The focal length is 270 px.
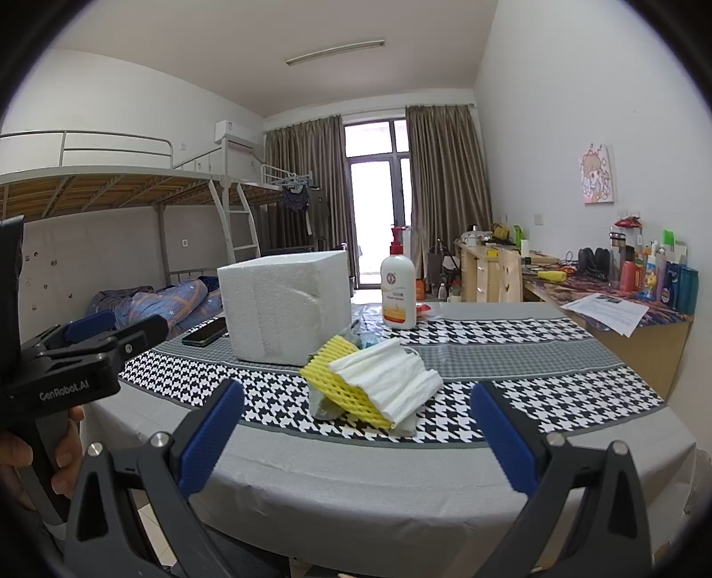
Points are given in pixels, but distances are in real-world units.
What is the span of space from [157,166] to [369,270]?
323.2cm

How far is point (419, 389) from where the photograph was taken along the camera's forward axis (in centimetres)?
28.8

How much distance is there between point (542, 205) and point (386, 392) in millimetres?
2149

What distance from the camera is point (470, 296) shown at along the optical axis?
2.551 metres

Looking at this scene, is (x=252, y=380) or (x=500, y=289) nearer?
(x=252, y=380)

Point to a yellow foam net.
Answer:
(345, 384)

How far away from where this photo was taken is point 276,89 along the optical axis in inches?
112.70

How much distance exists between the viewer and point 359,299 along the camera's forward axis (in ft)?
11.742

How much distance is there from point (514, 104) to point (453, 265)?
1948 mm

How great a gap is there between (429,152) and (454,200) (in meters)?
0.768

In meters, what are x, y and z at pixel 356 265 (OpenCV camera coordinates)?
(-0.004, -0.558, 3.992)

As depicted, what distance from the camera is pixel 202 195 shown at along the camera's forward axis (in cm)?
227.1

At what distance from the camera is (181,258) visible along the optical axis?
8.358 ft

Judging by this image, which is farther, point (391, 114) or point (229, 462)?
point (391, 114)

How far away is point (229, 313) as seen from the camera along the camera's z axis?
1.347ft

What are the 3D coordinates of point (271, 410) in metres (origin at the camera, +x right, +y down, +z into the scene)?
(-0.104, 0.131, 0.305)

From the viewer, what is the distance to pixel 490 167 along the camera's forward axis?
297.9 centimetres

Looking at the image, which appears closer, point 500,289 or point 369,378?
point 369,378
